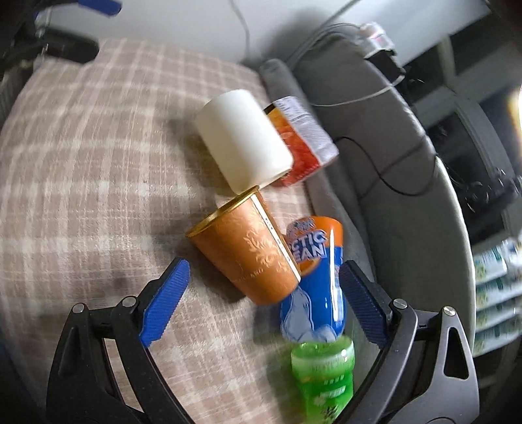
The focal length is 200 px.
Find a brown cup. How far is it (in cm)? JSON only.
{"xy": [240, 237], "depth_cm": 12.9}
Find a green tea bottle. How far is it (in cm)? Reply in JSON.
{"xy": [321, 367], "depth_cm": 12.7}
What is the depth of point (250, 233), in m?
0.131
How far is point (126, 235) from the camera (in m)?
0.133
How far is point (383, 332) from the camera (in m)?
0.055
